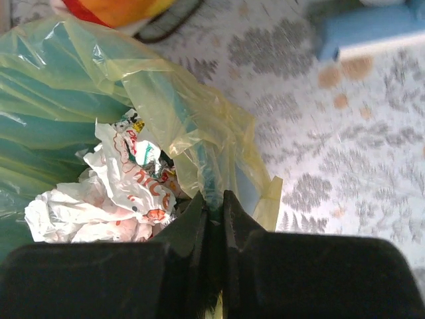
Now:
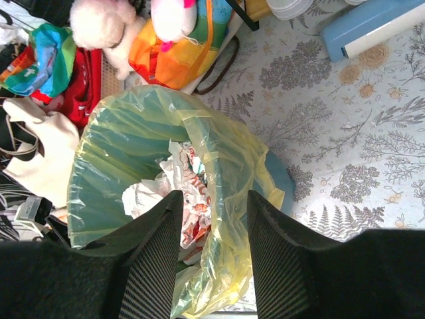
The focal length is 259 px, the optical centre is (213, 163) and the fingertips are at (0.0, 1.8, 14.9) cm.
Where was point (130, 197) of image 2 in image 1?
[39, 213]
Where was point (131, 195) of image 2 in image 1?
[40, 211]
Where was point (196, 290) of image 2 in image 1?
out of view
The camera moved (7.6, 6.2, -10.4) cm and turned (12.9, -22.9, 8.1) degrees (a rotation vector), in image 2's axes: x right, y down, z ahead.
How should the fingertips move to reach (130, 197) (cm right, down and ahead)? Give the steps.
Same point in image 1: (39, 213)
Lens distortion: small
Without the rotation = (39, 213) rotated by (-12.9, 22.9, -8.1) degrees = (167, 280)
Shift in y = 280 − 197 = 83 px
Pixels from centre = 280 − 163 = 117 px
Depth = (focal length × move down − pixels from centre × move ahead) / shift = (259 × 6.2 − 117 × (-10.4)) / 83 = (1605.8 − (-1216.8)) / 83 = 2822.6 / 83 = 34.0 cm
Right of the camera = (x − centre x) × depth / focal length = (130 − 213) × 34.0 / 259 = -10.9 cm
Down from the camera = (y − centre y) × depth / focal length = (197 − 163) × 34.0 / 259 = 4.5 cm
Offset = (right, down, depth) − fingertips = (-10.9, 4.5, 34.0) − (0.0, 1.8, 14.9) = (-10.9, 2.7, 19.1) cm
Would closing now pinch that exact spot? no
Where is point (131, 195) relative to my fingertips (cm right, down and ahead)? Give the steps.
Same point in image 1: (40, 211)
Lens distortion: small
Without the rotation = (40, 211) rotated by (-12.9, 22.9, -8.1) degrees = (168, 278)
Shift in y = 278 − 195 = 83 px
Pixels from centre = 278 − 163 = 115 px
Depth = (focal length × move down − pixels from centre × move ahead) / shift = (259 × 6.2 − 115 × (-10.4)) / 83 = (1605.8 − (-1196)) / 83 = 2801.8 / 83 = 33.8 cm
Right of the camera = (x − centre x) × depth / focal length = (131 − 213) × 33.8 / 259 = -10.7 cm
Down from the camera = (y − centre y) × depth / focal length = (195 − 163) × 33.8 / 259 = 4.2 cm
Offset = (right, down, depth) − fingertips = (-10.7, 4.2, 33.8) − (0.0, 1.8, 14.9) = (-10.7, 2.4, 18.9) cm
Would closing now pinch that exact spot? no
